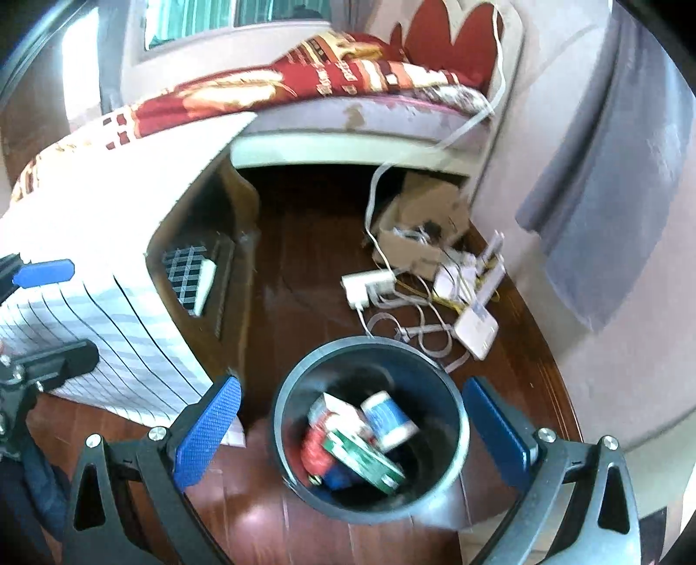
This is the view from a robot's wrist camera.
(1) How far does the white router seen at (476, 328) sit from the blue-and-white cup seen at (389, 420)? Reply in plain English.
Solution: Looks like 383 millimeters.
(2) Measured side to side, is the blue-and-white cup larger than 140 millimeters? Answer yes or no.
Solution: No
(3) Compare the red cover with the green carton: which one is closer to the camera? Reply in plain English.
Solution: It's the green carton.
